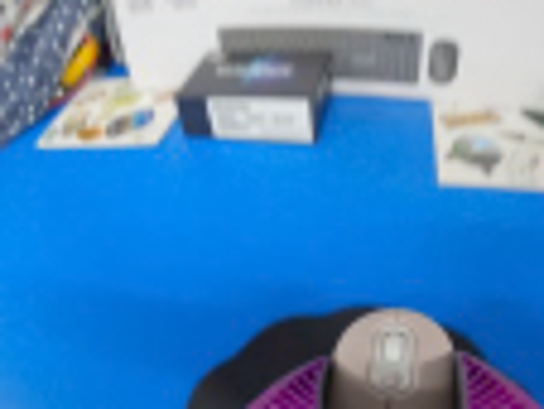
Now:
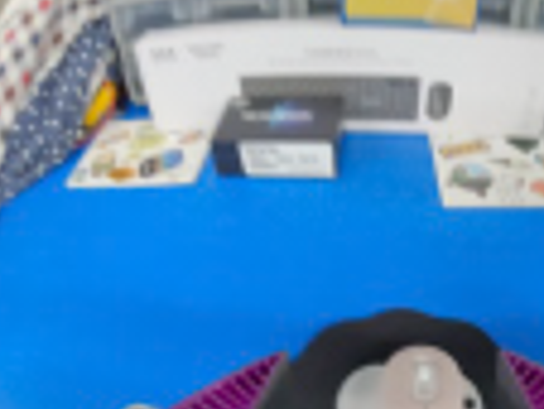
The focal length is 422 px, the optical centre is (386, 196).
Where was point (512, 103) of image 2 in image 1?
[530, 70]
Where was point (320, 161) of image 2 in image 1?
[295, 121]
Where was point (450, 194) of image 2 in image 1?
[448, 169]
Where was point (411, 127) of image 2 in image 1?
[410, 91]
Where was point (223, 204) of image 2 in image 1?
[191, 170]
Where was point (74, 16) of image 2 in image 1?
out of view
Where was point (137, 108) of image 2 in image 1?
[118, 66]
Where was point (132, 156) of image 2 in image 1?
[103, 115]
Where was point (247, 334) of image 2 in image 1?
[186, 321]
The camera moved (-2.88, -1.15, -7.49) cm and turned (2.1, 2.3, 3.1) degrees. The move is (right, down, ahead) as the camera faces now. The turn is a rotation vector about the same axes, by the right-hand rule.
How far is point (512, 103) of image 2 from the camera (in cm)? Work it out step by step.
In image 1: (530, 70)
Lens distortion: too large to triangulate
Estimated depth ≈ 51.4 cm
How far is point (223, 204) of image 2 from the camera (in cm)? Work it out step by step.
In image 1: (191, 170)
Lens distortion: too large to triangulate
Estimated depth ≈ 44.3 cm
